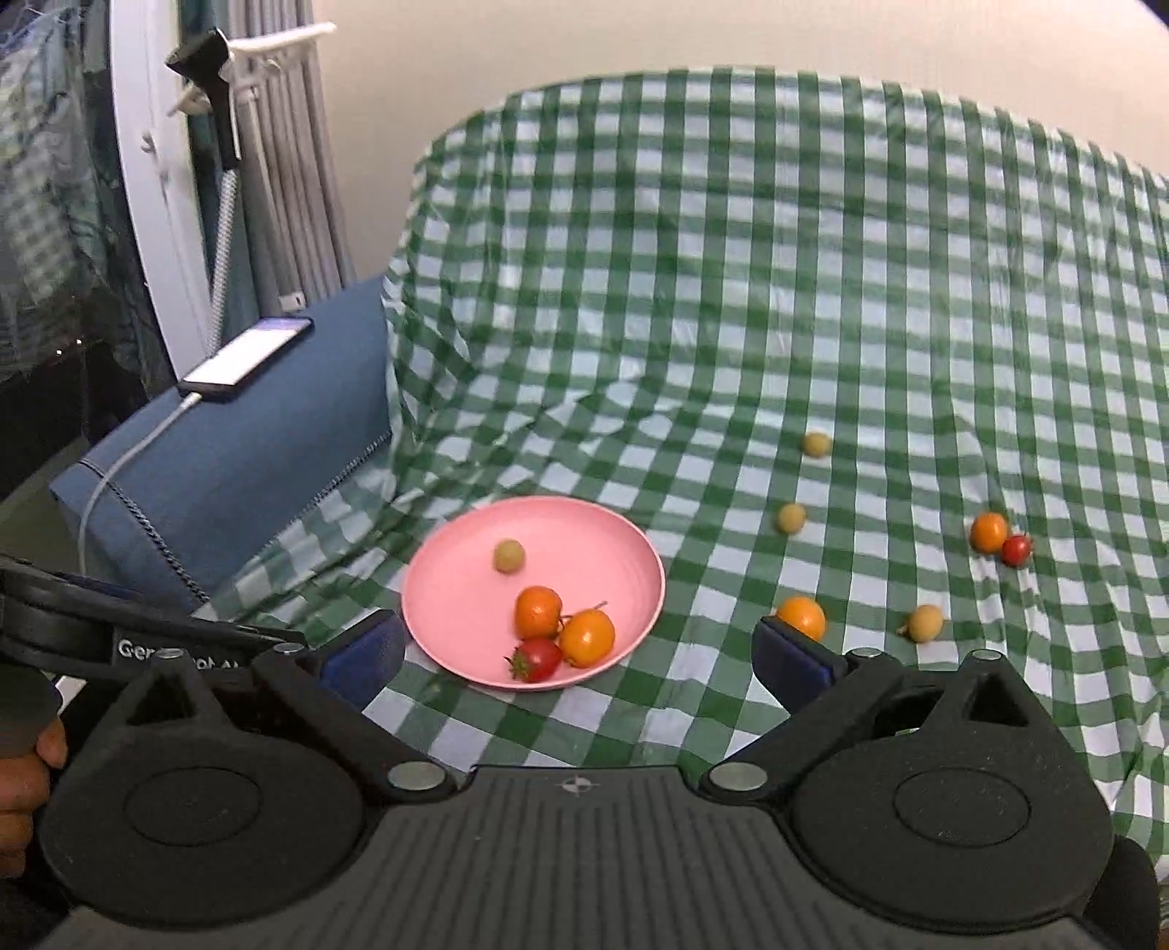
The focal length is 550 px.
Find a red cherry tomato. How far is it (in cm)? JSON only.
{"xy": [1016, 549], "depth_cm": 38.2}
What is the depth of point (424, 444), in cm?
59.3
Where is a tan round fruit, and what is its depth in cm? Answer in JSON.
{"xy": [509, 555], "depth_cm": 43.2}
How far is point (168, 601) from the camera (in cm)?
32.2
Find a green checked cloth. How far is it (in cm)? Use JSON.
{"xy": [639, 281], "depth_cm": 68.1}
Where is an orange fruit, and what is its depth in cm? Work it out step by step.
Pixel: (538, 605)
Edge pixels: (538, 586), (538, 637)
Size in pixels = 637 - 586 = 51 px
Physical size ~ 3.6 cm
Depth = focal length * physical size / size in pixels = 550 * 3.6 / 51 = 38.8 cm
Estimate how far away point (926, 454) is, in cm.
51.9
